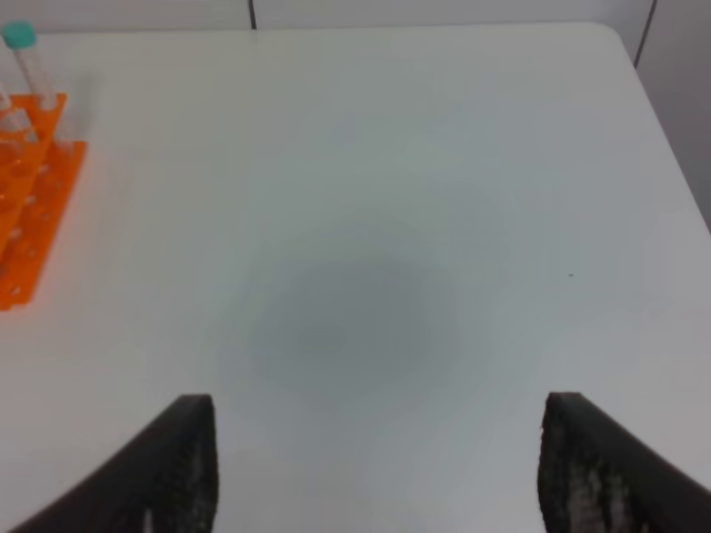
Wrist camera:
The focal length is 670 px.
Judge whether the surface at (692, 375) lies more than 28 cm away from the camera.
yep
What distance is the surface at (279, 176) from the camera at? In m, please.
Somewhere near 0.533 m.
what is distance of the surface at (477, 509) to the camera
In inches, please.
I'd estimate 14.1 in.
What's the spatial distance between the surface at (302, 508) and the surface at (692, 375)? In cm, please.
Roughly 24.3 cm in a straight line.
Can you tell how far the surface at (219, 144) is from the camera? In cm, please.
About 55.8 cm from the camera.
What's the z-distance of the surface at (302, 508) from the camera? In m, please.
It's 0.359 m away.
